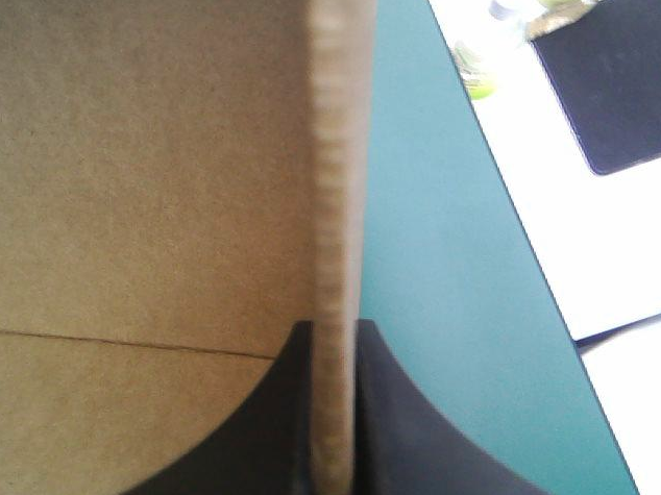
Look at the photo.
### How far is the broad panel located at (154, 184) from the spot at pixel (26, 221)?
~50 millimeters

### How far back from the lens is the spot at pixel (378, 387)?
Approximately 90 millimeters.

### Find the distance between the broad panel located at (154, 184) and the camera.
I'd say 177 millimeters.

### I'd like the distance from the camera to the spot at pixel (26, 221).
I'd estimate 185 millimeters.

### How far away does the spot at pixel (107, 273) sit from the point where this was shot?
Estimated at 188 millimeters.

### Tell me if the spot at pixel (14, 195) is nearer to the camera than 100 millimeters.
No

